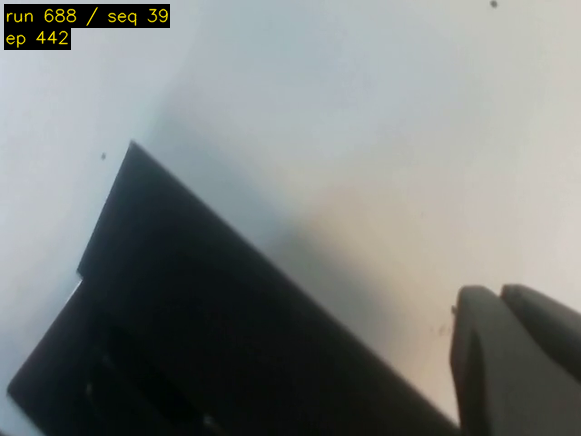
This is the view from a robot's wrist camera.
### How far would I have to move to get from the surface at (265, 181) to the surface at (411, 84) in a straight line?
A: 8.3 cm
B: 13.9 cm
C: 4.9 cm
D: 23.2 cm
A: 8.3 cm

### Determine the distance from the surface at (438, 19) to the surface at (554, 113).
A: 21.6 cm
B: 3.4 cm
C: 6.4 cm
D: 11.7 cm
C: 6.4 cm

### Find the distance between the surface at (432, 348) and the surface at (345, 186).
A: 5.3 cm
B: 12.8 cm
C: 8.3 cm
C: 8.3 cm

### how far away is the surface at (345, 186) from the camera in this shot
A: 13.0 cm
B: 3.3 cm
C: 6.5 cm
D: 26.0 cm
D: 26.0 cm

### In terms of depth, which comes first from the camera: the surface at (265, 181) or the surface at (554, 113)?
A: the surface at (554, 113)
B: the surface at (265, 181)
A: the surface at (554, 113)

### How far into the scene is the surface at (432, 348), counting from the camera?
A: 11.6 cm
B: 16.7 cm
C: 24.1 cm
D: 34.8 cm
C: 24.1 cm

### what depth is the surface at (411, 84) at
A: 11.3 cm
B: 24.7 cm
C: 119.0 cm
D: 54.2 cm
B: 24.7 cm

